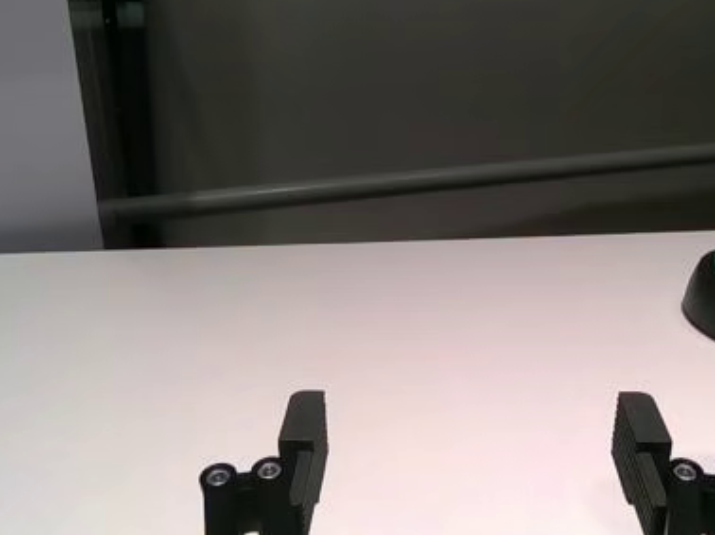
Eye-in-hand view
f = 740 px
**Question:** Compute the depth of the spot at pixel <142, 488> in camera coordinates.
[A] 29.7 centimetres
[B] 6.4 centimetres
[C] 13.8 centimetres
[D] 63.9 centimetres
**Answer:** A

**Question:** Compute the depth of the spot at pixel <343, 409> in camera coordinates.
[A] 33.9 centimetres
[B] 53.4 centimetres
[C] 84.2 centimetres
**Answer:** A

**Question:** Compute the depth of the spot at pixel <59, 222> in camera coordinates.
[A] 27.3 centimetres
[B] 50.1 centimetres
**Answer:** B

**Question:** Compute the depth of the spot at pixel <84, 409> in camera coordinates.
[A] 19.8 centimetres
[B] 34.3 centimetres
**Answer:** B

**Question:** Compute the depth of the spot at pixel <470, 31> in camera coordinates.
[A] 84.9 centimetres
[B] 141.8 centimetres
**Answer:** A

